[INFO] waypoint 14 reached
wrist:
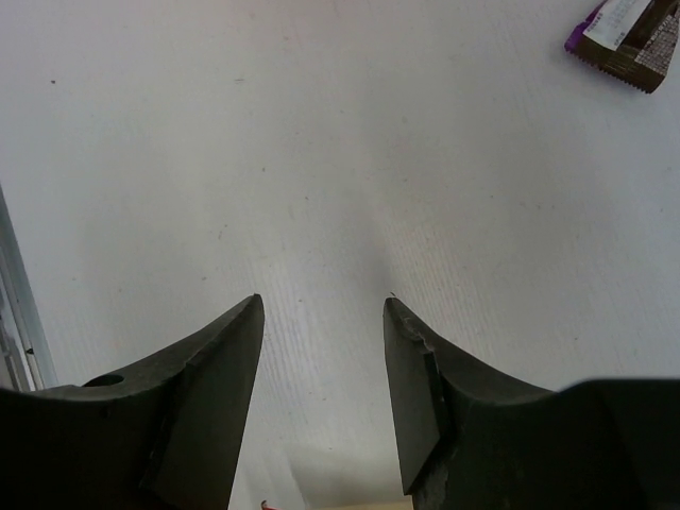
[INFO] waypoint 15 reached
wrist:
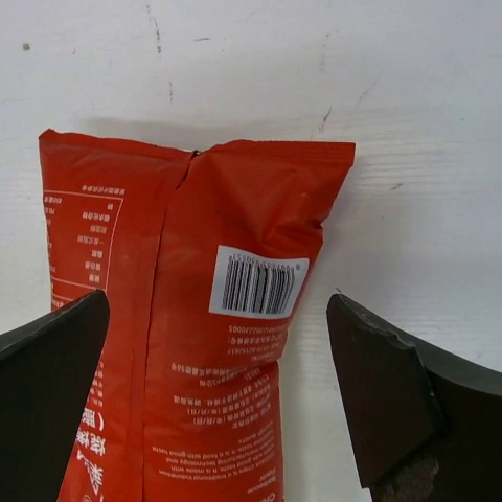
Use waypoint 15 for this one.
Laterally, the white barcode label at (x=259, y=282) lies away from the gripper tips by 18mm to the right.
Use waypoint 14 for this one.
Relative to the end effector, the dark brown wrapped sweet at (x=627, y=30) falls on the right.
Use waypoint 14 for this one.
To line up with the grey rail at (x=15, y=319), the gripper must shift left.
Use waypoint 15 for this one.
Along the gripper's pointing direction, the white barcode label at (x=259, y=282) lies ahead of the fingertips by 35mm.
